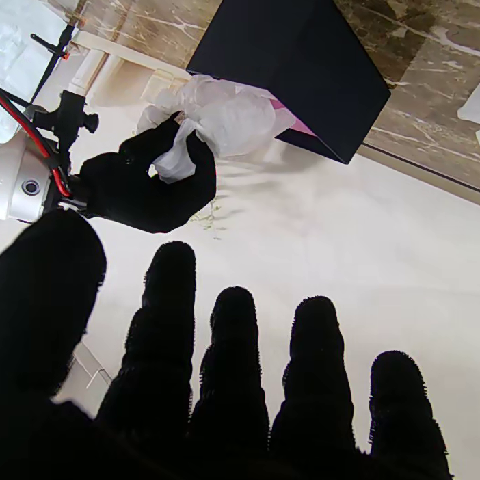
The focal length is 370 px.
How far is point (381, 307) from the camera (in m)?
0.56
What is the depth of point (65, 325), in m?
0.07
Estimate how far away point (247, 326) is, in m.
0.12
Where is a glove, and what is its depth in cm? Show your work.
Location: (154, 206)
Edges: (127, 140), (174, 228)
Size in the image = √((174 - 127)² + (228 - 140)²) = 100 px
Actual size ≈ 8.8 cm
Distance = focal length × actual size / size in the image = 370 × 8.8 / 100 = 32.6 cm
